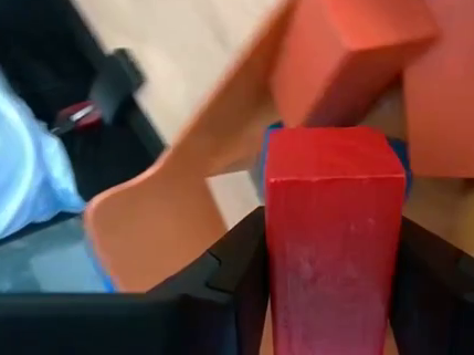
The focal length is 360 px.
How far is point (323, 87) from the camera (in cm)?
11.4
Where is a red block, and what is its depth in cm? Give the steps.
Location: (333, 222)
Opposite edges: (266, 240), (398, 240)
Size in the image = 398 - 266 = 132 px
Real size ≈ 2.9 cm
Depth = focal length * real size / size in the image = 360 * 2.9 / 132 = 7.9 cm
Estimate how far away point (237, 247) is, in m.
0.077
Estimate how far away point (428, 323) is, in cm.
7.0
